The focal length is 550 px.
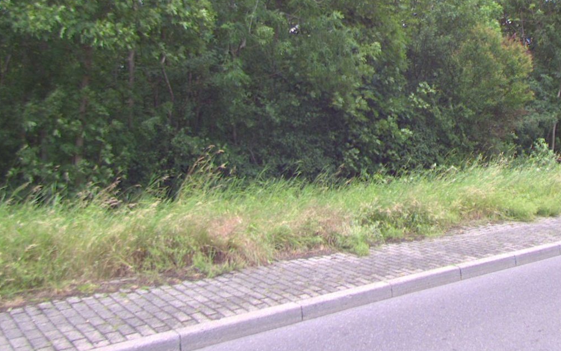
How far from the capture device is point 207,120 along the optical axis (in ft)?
48.8

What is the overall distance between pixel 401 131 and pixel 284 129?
2.91 meters

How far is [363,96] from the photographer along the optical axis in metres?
12.8

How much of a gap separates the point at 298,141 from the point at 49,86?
533 cm

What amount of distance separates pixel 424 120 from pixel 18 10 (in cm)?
1015

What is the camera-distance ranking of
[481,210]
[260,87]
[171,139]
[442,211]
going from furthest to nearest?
[260,87]
[171,139]
[481,210]
[442,211]

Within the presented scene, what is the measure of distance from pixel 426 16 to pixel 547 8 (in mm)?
8508

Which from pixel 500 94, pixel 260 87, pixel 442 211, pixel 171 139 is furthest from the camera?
pixel 500 94

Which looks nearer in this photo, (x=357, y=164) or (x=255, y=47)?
(x=255, y=47)

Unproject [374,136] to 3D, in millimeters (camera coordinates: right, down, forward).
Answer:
(2373, -926, 13591)

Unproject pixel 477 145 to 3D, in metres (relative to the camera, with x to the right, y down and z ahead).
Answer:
(5.67, -0.81, 15.35)

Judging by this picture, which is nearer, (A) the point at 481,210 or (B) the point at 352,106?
(A) the point at 481,210

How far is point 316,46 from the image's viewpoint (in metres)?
12.6

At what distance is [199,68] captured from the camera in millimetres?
11560

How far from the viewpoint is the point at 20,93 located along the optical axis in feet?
40.1

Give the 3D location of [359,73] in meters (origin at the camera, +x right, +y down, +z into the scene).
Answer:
(1.96, -2.41, 13.33)

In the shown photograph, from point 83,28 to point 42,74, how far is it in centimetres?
282

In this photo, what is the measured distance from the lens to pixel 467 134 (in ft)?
49.9

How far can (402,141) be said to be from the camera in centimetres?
1463

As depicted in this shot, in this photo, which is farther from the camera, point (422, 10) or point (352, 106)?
point (422, 10)

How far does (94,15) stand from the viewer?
9.95 m

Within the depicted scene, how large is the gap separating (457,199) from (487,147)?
28.0ft

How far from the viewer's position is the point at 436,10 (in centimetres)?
1472
